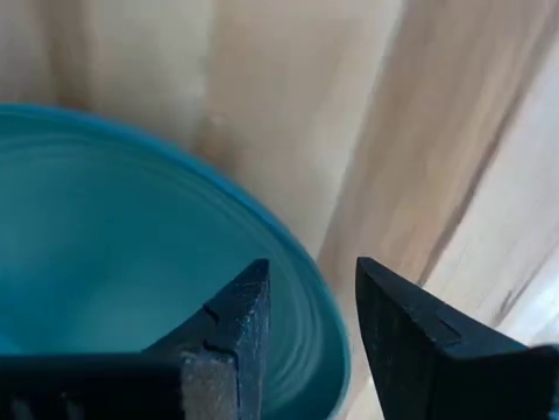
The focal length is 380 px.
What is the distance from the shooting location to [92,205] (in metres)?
0.142

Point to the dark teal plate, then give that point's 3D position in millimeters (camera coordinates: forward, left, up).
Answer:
(72,244), at (155, 86, -14)

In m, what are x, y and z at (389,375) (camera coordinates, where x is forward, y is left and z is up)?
(0.080, -0.023, -0.035)

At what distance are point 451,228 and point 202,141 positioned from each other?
9.5 centimetres

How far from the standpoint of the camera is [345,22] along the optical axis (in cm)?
10.6

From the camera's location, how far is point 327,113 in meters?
0.121

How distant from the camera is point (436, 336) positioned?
2.50 inches

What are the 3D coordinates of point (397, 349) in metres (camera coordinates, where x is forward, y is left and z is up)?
(0.076, -0.024, -0.028)

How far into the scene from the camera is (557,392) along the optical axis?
3.9cm

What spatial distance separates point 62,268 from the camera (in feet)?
0.536

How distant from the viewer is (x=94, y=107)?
0.129 meters

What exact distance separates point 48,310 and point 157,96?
0.395ft

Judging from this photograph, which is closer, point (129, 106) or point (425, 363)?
point (425, 363)

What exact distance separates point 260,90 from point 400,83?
0.043m

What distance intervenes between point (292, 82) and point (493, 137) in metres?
0.065

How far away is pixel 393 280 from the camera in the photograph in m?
0.090

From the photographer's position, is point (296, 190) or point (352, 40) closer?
point (352, 40)

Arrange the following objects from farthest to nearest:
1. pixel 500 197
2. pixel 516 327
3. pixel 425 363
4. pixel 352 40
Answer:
pixel 516 327, pixel 500 197, pixel 352 40, pixel 425 363
